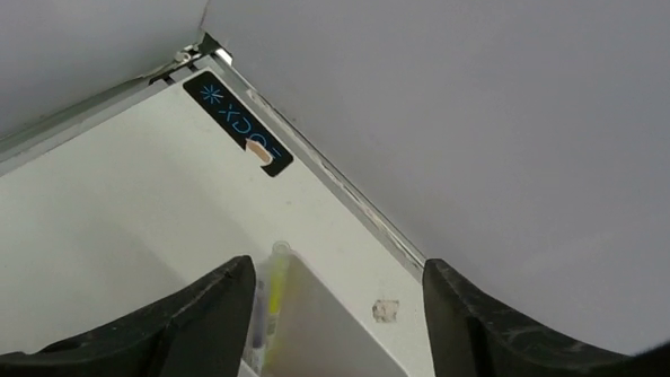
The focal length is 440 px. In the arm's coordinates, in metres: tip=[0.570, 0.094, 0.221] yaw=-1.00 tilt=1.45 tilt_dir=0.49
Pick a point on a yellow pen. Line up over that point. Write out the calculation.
Yellow pen: at (274, 294)
Spot straight below the gripper: (180, 371)
Gap right in the picture ≈ 0.012 m
Gap up in the picture ≈ 0.019 m
Picture right, in the arm's axes = (cos(yaw), sin(yaw)) = (cos(-1.00), sin(-1.00)) = (0.540, -0.841)
Picture up, in the arm's axes = (-sin(yaw), cos(yaw)) = (0.841, 0.540)
Move = gap right * picture right + gap up * picture up = 0.012 * (0.540, -0.841) + 0.019 * (0.841, 0.540) = (0.022, 0.000) m
Target = tip + move = (0.570, 0.094) + (0.022, 0.000) = (0.592, 0.094) m
Length of the move = sqrt(0.022^2 + 0.000^2) = 0.022 m
Lined up already (within 0.02 m)? 0.022 >= 0.02, so no
